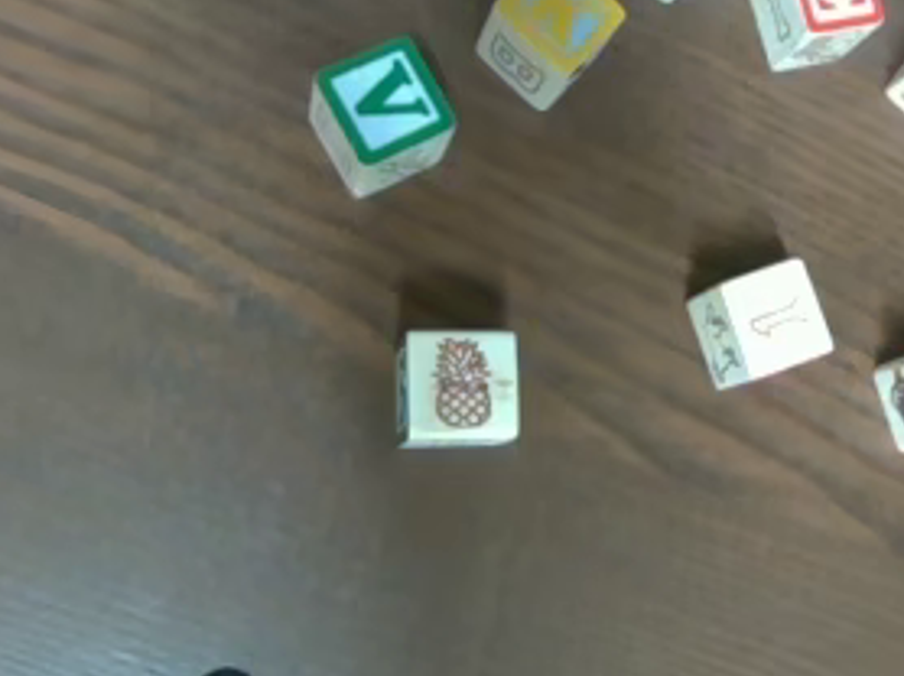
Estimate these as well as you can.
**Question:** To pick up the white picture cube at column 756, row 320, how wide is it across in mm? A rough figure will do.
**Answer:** The white picture cube at column 756, row 320: about 39 mm.

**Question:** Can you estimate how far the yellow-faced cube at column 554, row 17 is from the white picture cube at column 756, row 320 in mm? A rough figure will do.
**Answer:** Approximately 107 mm.

